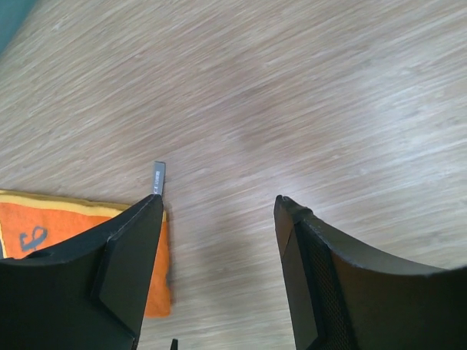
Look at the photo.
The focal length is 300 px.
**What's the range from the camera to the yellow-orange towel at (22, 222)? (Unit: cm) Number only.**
36.5

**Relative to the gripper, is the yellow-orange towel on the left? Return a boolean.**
True

